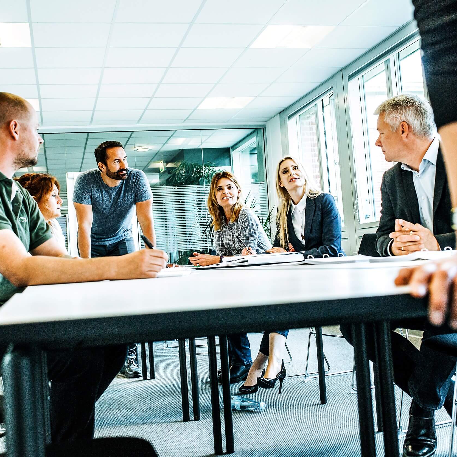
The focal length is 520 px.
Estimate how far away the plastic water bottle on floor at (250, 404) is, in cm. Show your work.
Edge pixels: (231, 401), (266, 406)
Actual span across the view ≈ 17.1 cm
Apparent span = sqrt((266 - 231)^2 + (406 - 401)^2) = 35 px
Distance = focal length * actual span / apparent span = 520 * 17.1 / 35 = 254.1 cm
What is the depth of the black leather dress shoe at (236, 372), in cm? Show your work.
Edge pixels: (217, 373), (249, 370)
Actual span across the view ≈ 19.1 cm
Apparent span = sqrt((249 - 217)^2 + (373 - 370)^2) = 32 px
Distance = focal length * actual span / apparent span = 520 * 19.1 / 32 = 310.4 cm
